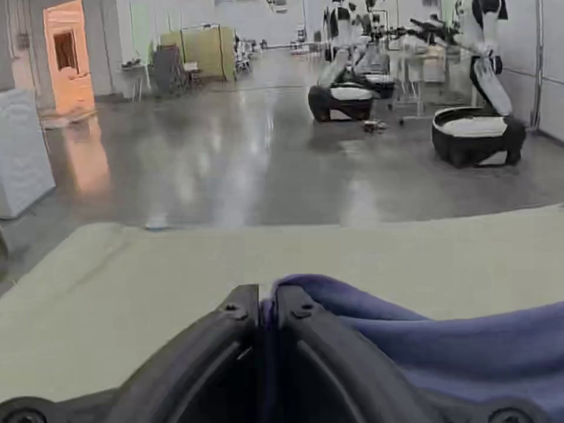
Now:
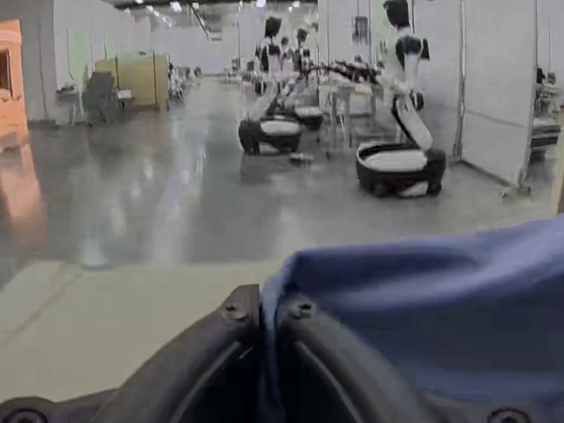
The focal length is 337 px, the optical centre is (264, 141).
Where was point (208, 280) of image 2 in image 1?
[280, 244]
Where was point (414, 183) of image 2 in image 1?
[492, 152]
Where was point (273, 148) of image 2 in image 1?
[345, 114]
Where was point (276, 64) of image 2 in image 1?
[346, 29]
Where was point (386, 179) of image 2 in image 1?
[463, 147]
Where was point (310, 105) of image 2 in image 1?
[381, 73]
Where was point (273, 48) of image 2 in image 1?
[342, 11]
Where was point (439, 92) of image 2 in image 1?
[517, 58]
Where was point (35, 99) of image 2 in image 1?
[101, 75]
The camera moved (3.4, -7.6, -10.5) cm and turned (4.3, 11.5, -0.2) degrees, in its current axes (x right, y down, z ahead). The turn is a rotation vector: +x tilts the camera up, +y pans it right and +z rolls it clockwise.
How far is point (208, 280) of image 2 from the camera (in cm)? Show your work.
In image 1: (280, 244)
Lens distortion: too large to triangulate
Depth by eye ≈ 88.9 cm
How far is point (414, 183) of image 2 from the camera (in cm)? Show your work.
In image 1: (492, 152)
Lens distortion: too large to triangulate
Depth by eye ≈ 243.2 cm
